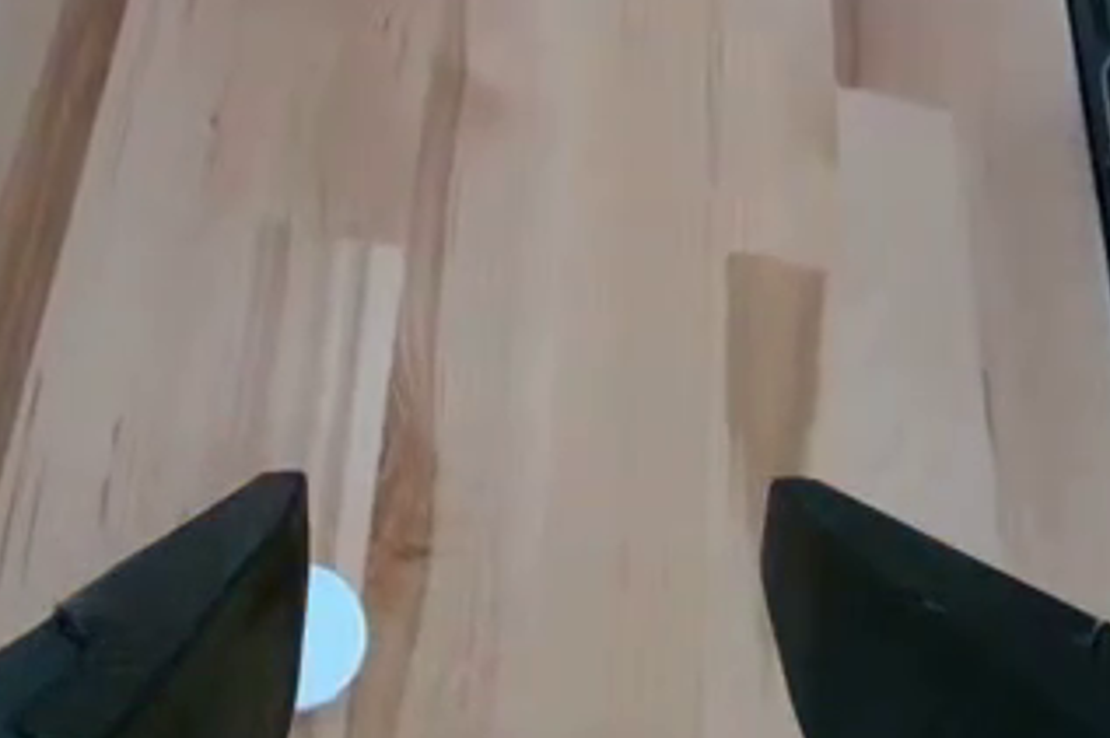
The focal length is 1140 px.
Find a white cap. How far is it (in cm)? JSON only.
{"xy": [334, 634], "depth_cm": 20.8}
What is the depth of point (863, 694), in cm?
8.6
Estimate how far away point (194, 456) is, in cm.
27.6
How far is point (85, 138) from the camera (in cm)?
30.1
